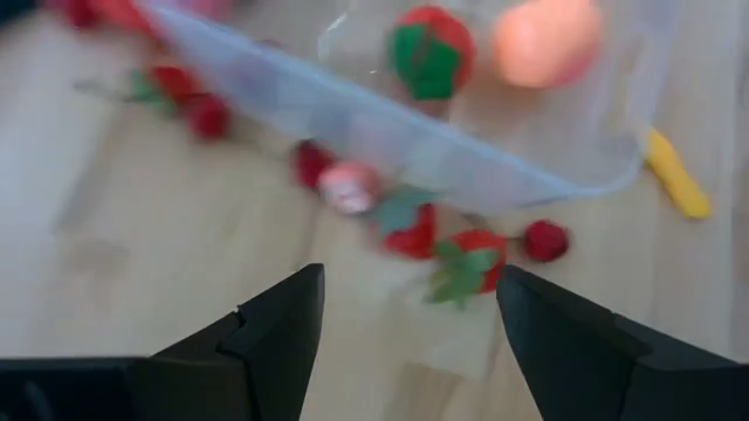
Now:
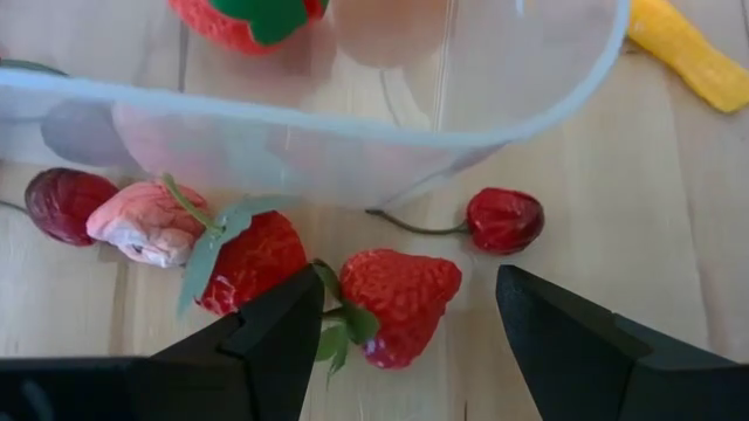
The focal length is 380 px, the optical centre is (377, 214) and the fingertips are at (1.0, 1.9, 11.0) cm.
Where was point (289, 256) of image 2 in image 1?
[432, 229]
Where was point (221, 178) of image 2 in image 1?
[396, 168]
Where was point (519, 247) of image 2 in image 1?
[551, 259]
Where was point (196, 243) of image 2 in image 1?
[382, 203]
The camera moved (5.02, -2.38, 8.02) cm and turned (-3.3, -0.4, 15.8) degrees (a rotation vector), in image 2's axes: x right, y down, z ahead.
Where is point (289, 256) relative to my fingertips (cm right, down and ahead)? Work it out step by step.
Same point in image 1: (432, 229)
Lens distortion: small
Corrected for the turn = (432, 229) rotated by (3.3, 0.4, -15.8) degrees = (434, 191)
Parallax in x = 434 − 289 = 145 px
Pixels from centre = 434 − 377 = 57 px
Depth = (focal length × move right − pixels from centre × move ahead) / parallax = (380 × 5.02 − 57 × 8.02) / 145 = (1907.6 − 457.14) / 145 = 1450.46 / 145 = 10.0 cm
Right of the camera = (x − centre x) × depth / focal length = (289 − 377) × 10.0 / 380 = -2.3 cm
Down from the camera = (y − centre y) × depth / focal length = (256 − 214) × 10.0 / 380 = 1.1 cm
Offset = (right, down, depth) − fingertips = (-2.3, 1.1, 10.0) − (1.0, 1.9, 11.0) = (-3.3, -0.8, -1.0) cm
Between the fingers? maybe
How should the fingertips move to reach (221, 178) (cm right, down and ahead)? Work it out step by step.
Same point in image 1: (396, 168)
Lens distortion: small
Corrected for the turn = (396, 168) rotated by (3.3, 0.4, -15.8) degrees = (382, 142)
Parallax in x = 382 − 221 = 161 px
Pixels from centre = 382 − 377 = 5 px
Depth = (focal length × move right − pixels from centre × move ahead) / parallax = (380 × 5.02 − 5 × 8.02) / 161 = (1907.6 − 40.1) / 161 = 1867.5 / 161 = 11.6 cm
Right of the camera = (x − centre x) × depth / focal length = (221 − 377) × 11.6 / 380 = -4.8 cm
Down from the camera = (y − centre y) × depth / focal length = (178 − 214) × 11.6 / 380 = -1.1 cm
Offset = (right, down, depth) − fingertips = (-4.8, -1.1, 11.6) − (1.0, 1.9, 11.0) = (-5.8, -3.0, 0.6) cm
Between the fingers? no
